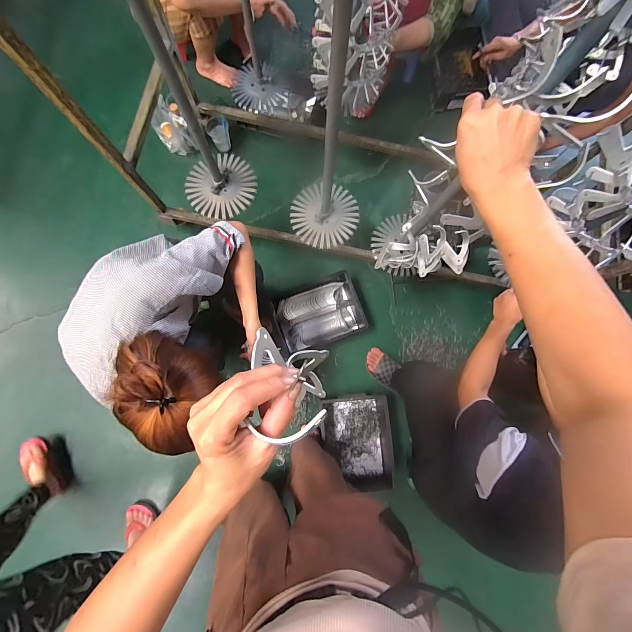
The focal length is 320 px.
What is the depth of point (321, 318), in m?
1.229
